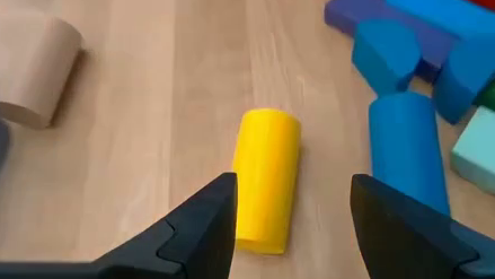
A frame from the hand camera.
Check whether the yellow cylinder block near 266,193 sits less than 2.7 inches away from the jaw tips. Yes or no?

Yes

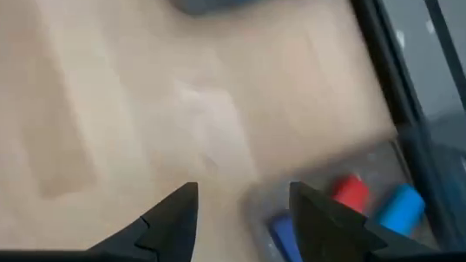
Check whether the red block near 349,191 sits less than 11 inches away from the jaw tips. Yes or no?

Yes

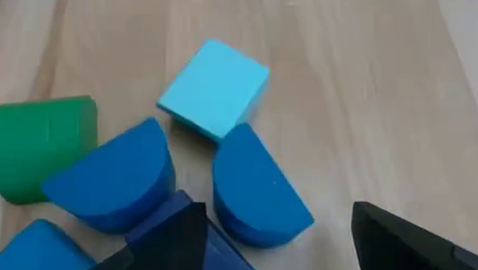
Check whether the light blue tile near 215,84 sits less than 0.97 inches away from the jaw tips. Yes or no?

No

